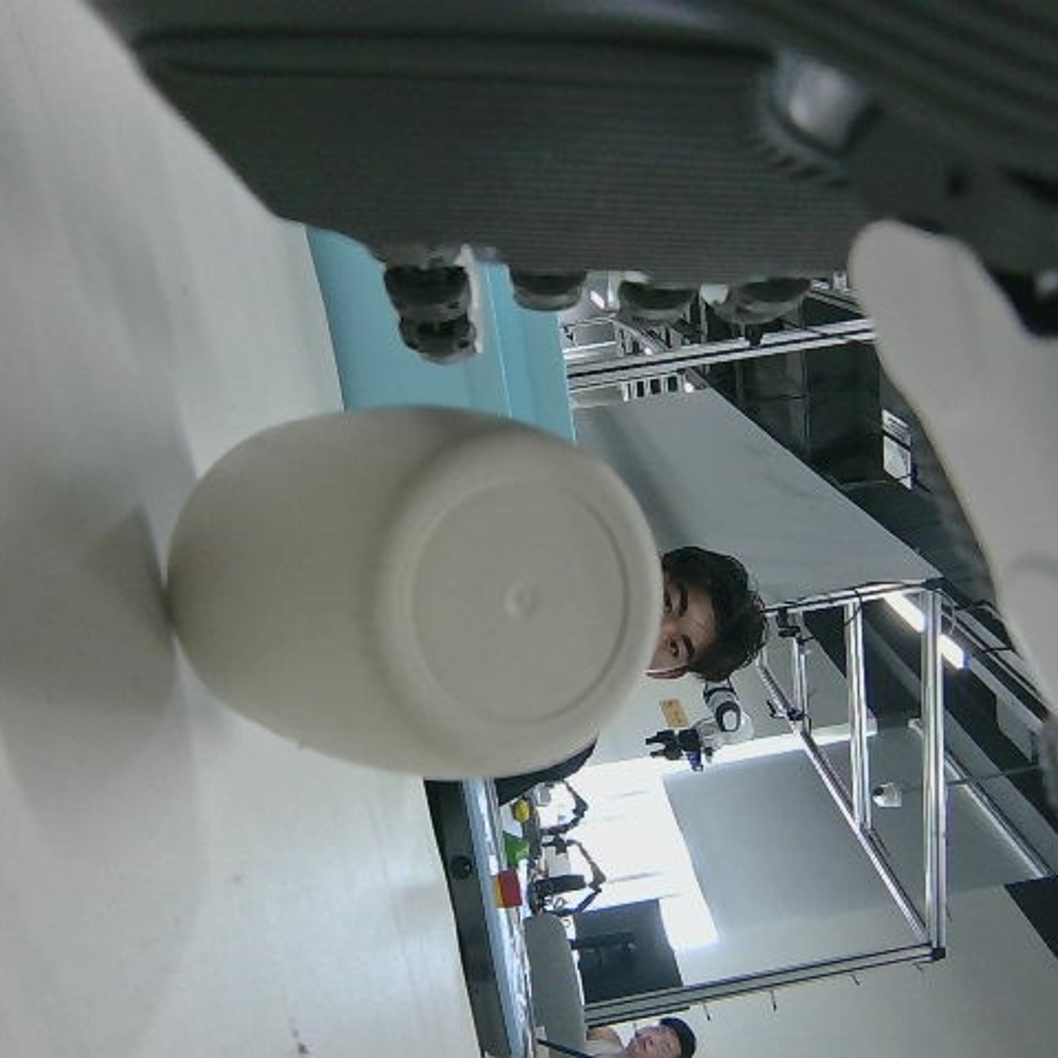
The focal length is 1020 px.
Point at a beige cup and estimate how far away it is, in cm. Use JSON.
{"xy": [477, 594], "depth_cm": 19.0}
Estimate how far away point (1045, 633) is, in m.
0.083
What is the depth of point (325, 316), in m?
0.521
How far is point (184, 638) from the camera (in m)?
0.225
